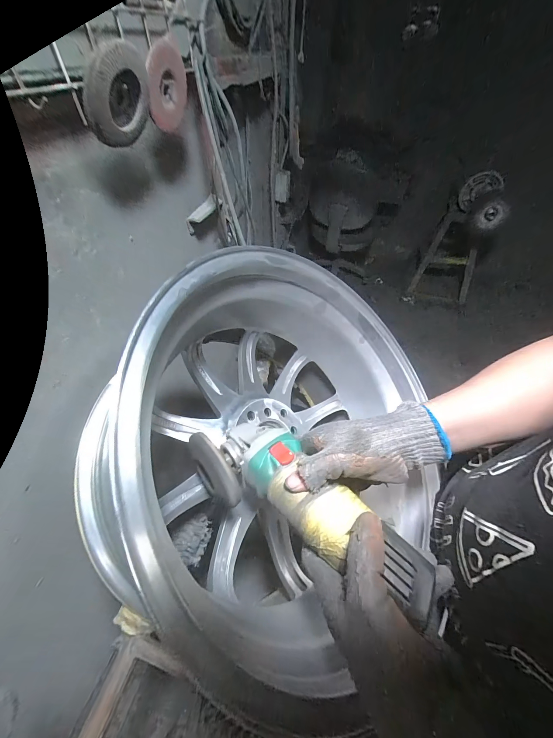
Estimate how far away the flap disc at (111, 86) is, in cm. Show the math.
Edge pixels: (115, 38), (115, 147)
Real size ≈ 13.4 cm
Size in pixels = 147 - 38 = 109 px
Focal length ≈ 280 px
Depth = focal length · real size / size in pixels = 280 · 13.4 / 109 = 34.4 cm
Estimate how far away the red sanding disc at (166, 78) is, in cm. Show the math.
Edge pixels: (163, 36), (172, 133)
Real size ≈ 14.5 cm
Size in pixels = √((172 - 163)² + (133 - 36)²) = 97 px
Depth = focal length · real size / size in pixels = 280 · 14.5 / 97 = 41.9 cm
